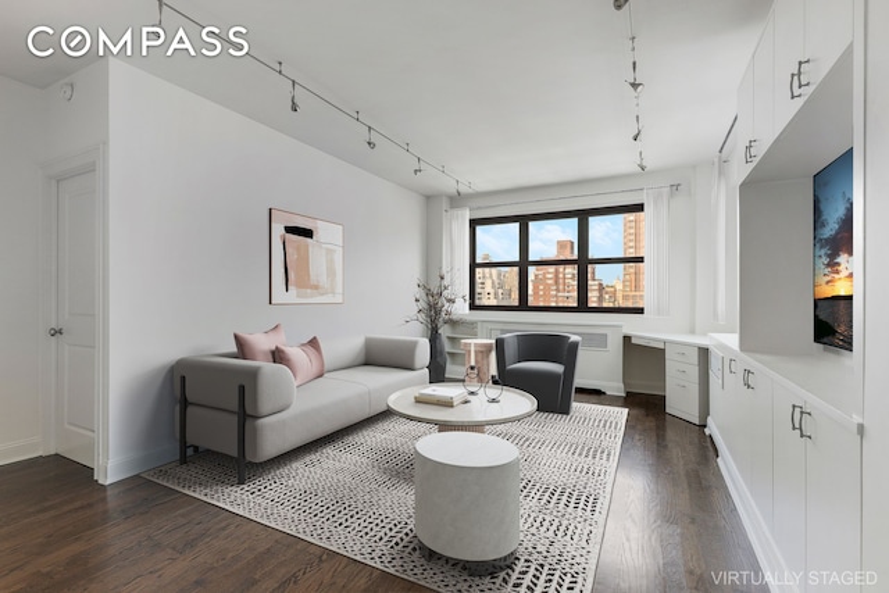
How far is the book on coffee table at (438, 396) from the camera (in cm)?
286.5
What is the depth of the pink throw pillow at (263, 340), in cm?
310.0
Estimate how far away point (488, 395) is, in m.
3.096
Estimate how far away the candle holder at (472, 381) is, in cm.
313.2
